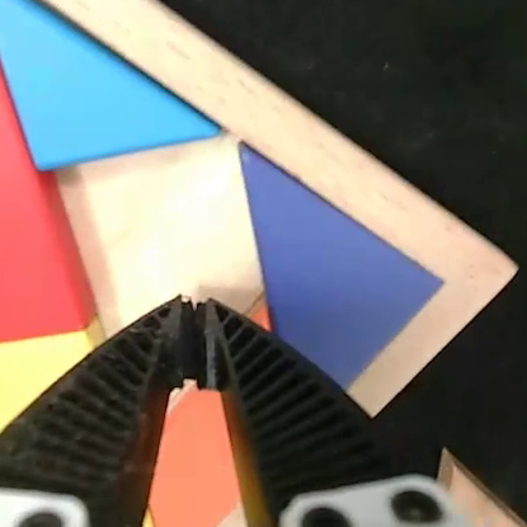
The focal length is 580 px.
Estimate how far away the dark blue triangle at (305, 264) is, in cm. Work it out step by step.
Physical size ≈ 2.5 cm
Endpoints: (270, 316), (342, 213)
Size in the image = √((342 − 270)² + (316 − 213)²) = 126 px
Distance = focal length × physical size ÷ size in the image = 580 × 2.5 ÷ 126 = 11.5 cm
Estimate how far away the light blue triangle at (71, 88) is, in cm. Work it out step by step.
Physical size ≈ 2.2 cm
Endpoints: (29, 150), (101, 46)
Size in the image = √((101 − 29)² + (150 − 46)²) = 126 px
Distance = focal length × physical size ÷ size in the image = 580 × 2.2 ÷ 126 = 10.1 cm
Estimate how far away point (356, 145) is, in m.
0.105
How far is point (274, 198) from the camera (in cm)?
10.6
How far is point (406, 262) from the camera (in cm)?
11.0
